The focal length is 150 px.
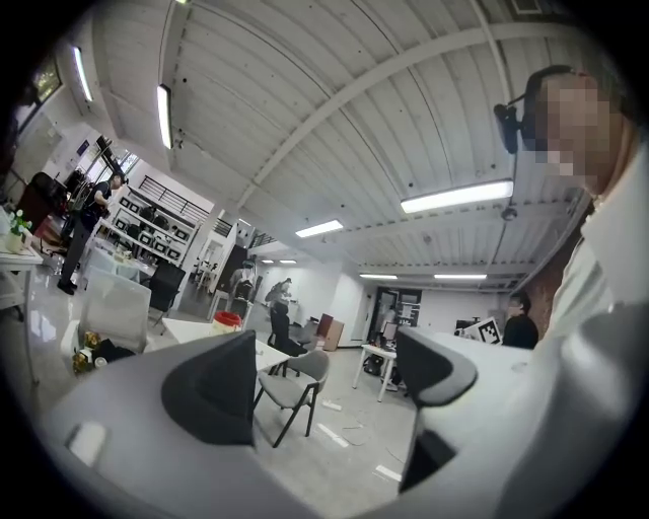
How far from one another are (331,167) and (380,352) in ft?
9.439

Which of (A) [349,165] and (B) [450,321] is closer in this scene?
(A) [349,165]

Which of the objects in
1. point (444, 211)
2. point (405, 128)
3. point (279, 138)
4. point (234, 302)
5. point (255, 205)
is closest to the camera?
point (405, 128)

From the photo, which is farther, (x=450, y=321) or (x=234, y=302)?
(x=450, y=321)

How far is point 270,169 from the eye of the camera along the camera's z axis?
1.937 meters

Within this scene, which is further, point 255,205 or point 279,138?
point 255,205

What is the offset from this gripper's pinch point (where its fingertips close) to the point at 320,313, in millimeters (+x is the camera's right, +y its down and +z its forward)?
(-251, 1743, 4519)

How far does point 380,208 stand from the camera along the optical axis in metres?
2.384

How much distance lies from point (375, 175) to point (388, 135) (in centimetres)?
58.2

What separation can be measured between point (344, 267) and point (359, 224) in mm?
2204

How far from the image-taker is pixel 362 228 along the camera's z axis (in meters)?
3.095

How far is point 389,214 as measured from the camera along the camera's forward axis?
2.441 meters

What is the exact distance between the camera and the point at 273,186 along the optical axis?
8.459 feet

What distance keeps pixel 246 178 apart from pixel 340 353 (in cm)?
508.6

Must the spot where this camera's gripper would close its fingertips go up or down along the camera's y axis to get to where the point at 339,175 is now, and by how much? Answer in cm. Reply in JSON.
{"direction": "up", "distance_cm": 121.2}

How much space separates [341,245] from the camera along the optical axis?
4.207 metres

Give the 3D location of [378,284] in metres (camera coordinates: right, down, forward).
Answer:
(2.147, 1.171, 6.283)

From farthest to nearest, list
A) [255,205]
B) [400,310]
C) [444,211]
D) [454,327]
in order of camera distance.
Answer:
[400,310], [454,327], [255,205], [444,211]

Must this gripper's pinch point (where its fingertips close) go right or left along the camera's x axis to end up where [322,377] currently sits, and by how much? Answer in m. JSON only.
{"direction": "left", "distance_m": 0.056}

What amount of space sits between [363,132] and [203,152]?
229.0 cm

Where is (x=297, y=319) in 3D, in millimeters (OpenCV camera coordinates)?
(-1112, 2256, 5162)

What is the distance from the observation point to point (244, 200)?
2.913 m

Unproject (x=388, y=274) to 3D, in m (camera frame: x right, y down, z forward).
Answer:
(1.842, 0.525, 4.454)

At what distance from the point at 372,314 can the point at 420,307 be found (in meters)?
1.984

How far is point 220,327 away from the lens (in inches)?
32.04

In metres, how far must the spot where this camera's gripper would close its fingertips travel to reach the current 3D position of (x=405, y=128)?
1.849

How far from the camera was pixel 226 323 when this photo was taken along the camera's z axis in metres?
0.847
